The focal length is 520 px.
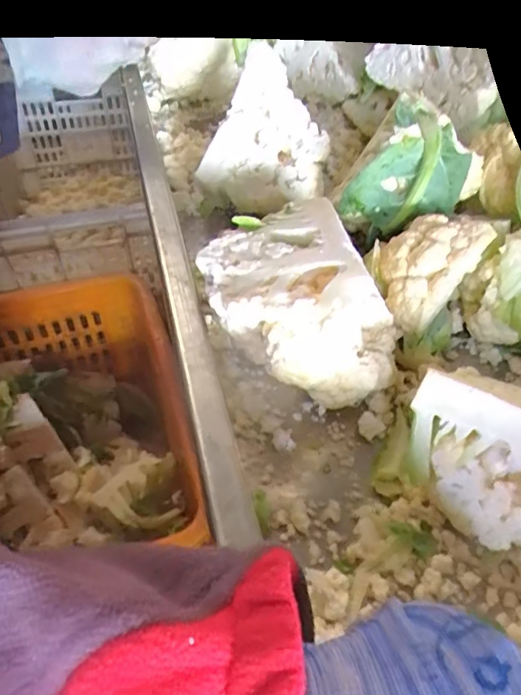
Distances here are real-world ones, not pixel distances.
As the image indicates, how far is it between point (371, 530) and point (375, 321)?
5.09 inches

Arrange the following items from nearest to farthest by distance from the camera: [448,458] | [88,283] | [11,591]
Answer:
1. [11,591]
2. [448,458]
3. [88,283]

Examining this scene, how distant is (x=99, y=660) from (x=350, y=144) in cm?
54.9

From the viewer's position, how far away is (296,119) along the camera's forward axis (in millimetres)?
448

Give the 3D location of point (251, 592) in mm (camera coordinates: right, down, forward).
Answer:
(-3, 81, 175)

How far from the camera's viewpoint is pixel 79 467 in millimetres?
600

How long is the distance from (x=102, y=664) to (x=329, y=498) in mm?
184

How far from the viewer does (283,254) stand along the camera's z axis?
0.324 metres

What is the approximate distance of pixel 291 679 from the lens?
15.1 centimetres

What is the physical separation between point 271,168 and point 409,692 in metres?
0.398

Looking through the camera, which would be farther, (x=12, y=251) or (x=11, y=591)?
(x=12, y=251)

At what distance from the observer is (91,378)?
694 mm

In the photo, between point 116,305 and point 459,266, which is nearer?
point 459,266

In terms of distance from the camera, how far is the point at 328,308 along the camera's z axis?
0.278m

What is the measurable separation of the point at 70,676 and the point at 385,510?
199 millimetres

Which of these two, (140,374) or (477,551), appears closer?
(477,551)

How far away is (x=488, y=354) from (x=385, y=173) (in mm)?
156

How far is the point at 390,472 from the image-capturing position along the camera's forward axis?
0.311 m

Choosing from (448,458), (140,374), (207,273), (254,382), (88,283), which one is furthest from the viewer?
(140,374)

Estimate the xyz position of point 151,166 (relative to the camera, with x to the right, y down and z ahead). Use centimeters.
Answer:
(-9.9, -16.5, 47.3)

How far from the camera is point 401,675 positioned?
0.159 m

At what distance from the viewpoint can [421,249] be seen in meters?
0.351

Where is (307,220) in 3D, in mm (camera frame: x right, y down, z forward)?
(31, -84, 344)
